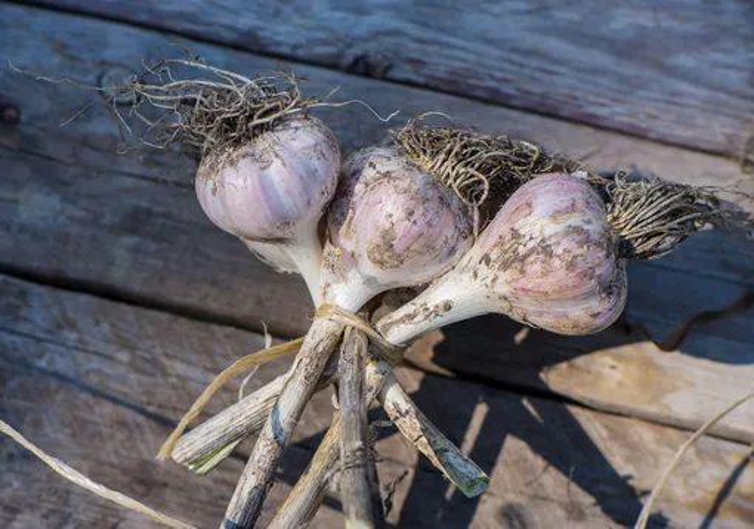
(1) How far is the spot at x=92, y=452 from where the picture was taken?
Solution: About 42.5 cm from the camera.
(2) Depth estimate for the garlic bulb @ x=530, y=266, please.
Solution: Its depth is about 34.6 cm.
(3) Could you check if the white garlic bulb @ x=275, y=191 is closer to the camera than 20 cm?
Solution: No
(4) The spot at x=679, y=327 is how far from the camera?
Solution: It's roughly 42.9 cm from the lens.
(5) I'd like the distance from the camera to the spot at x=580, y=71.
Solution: About 44.1 cm from the camera.
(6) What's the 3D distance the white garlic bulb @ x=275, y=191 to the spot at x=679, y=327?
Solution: Looks like 19.5 cm.
